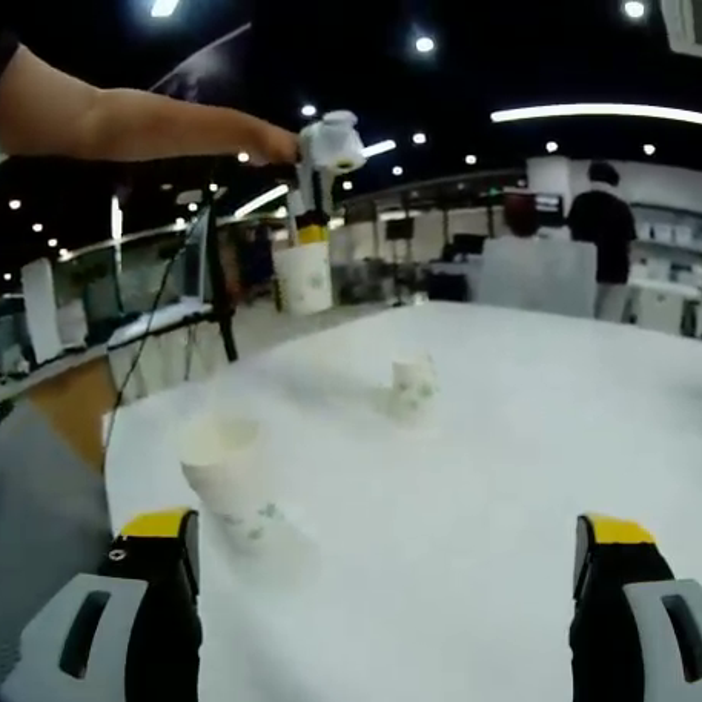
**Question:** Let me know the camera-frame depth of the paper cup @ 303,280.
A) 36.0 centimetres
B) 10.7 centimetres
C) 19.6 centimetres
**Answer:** A)

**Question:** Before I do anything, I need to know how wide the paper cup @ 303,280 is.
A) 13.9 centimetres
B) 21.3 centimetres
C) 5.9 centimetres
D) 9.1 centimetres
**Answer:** C)

